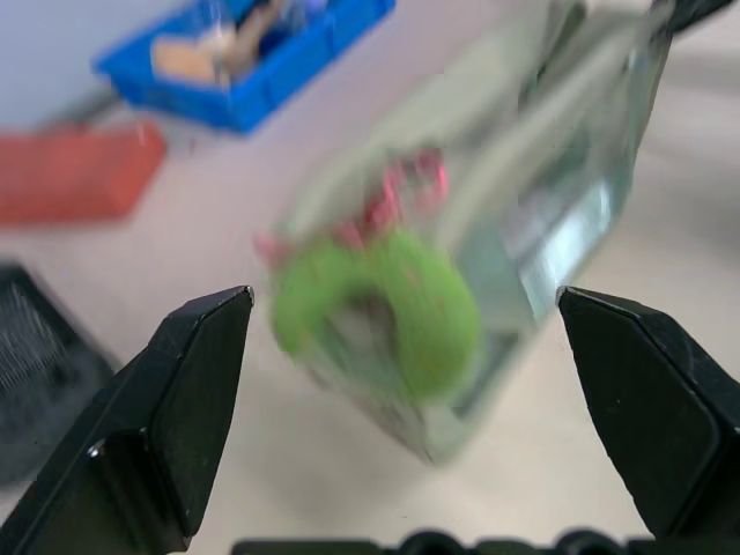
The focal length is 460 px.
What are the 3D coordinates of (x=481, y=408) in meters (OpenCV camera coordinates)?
(0.064, 0.075, 0.264)

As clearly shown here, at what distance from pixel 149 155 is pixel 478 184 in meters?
0.418

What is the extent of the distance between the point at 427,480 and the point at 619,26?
250 millimetres

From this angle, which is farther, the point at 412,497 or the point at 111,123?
the point at 111,123

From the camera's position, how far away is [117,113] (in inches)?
22.30

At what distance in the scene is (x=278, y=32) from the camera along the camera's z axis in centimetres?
54.8

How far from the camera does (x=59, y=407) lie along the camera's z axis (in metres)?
0.276

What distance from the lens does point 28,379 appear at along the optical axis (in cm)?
29.0

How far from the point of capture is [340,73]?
1.786 feet

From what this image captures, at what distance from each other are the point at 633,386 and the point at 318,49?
54.7cm

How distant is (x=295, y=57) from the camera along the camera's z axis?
1.635 ft

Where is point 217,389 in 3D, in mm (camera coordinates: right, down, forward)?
(-27, 19, 81)

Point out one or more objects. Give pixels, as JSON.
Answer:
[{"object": "green plush keychain", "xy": [382, 312]}]

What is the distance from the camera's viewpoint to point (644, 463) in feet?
0.245

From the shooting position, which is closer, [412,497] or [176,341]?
[176,341]

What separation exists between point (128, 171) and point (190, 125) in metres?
0.115

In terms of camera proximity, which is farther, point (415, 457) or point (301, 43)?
point (301, 43)

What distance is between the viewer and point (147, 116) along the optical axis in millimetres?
552
